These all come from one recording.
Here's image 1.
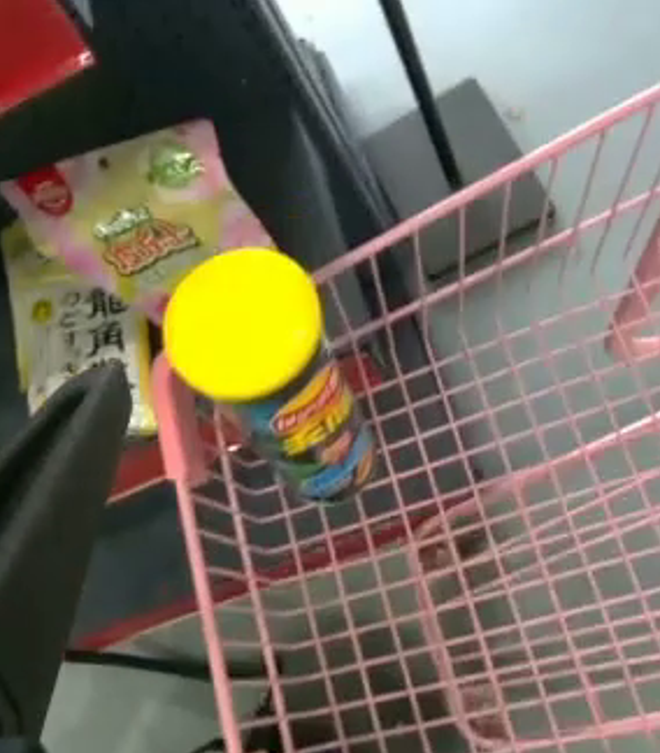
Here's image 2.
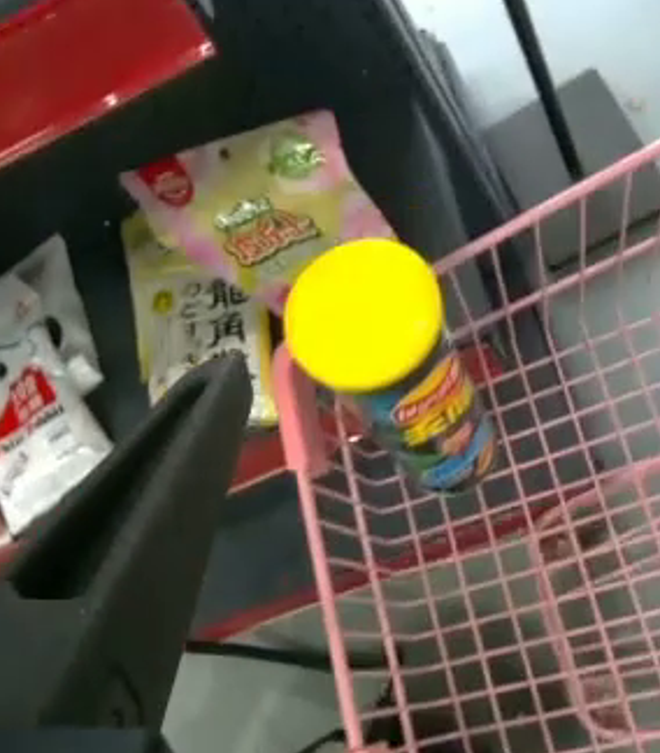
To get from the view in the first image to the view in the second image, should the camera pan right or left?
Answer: Left
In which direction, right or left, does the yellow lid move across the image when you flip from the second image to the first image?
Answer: Left
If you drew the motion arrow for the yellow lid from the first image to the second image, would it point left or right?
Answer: Right
